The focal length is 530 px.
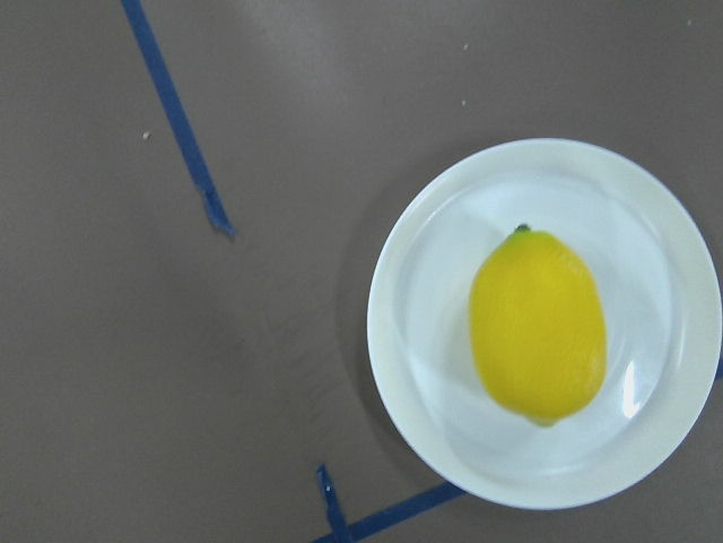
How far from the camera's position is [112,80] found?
282 millimetres

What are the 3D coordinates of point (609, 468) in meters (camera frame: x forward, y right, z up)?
(0.278, 0.131, -0.103)

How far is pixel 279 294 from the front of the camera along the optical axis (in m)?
0.281

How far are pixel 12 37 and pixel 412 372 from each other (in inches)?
11.06

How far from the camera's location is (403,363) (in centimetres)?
27.6

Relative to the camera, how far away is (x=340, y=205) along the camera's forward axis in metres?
0.282

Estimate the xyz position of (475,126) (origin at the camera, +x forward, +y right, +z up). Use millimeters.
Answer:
(285, 61, 81)

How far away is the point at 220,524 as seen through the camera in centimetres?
28.1

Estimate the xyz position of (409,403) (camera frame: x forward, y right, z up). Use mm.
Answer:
(276, 25, -68)

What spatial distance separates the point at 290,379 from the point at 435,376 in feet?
0.252

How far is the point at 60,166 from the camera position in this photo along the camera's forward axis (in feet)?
0.922

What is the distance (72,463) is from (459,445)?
206 millimetres

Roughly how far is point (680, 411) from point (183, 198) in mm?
289

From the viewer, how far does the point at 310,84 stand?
0.284m

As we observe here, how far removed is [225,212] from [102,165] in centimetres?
7.1

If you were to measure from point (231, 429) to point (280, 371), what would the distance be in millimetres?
41

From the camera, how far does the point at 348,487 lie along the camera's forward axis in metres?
0.281

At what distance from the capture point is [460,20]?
0.287m
